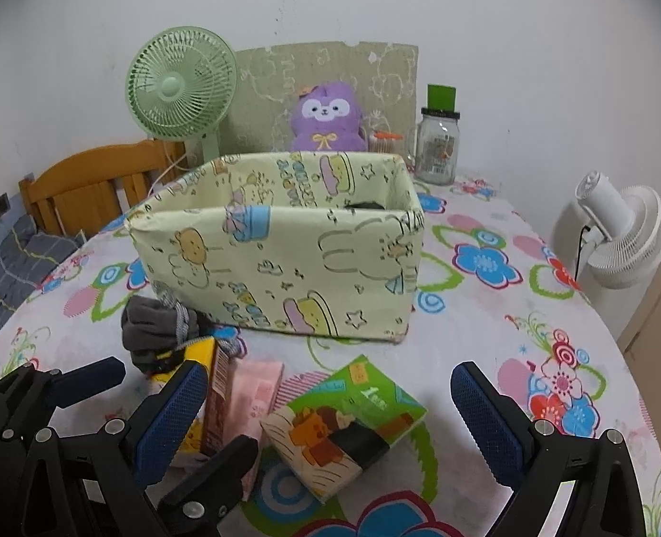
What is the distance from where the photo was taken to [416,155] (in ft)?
1.649

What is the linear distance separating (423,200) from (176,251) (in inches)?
14.48

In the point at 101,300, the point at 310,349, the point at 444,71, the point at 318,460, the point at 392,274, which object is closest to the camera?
the point at 318,460

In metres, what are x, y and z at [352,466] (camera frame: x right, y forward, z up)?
(0.010, 0.110, -0.088)

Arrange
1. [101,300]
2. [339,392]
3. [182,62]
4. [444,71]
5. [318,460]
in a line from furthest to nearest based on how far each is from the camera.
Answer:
[444,71]
[182,62]
[101,300]
[339,392]
[318,460]

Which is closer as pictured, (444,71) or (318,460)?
(318,460)

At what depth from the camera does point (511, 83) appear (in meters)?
0.471

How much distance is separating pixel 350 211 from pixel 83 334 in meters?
0.271

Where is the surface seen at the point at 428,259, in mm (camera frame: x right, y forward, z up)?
(101, 291, 10)

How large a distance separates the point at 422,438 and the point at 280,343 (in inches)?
4.56

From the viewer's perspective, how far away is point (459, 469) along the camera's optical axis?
121 mm

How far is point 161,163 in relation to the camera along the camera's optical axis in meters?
0.633

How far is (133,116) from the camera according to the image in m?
0.401

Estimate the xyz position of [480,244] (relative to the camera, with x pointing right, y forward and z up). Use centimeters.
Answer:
(18.0, 32.0, 3.0)

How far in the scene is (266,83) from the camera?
1.816 feet

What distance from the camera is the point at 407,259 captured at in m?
0.159

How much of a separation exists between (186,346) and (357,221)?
0.422 feet

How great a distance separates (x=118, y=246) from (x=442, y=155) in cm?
54.7

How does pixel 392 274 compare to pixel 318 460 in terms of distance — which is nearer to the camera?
pixel 318 460

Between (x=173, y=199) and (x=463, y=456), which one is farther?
(x=173, y=199)

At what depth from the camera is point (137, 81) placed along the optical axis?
1.164ft

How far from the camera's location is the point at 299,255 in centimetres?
16.6

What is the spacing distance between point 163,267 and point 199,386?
113 mm
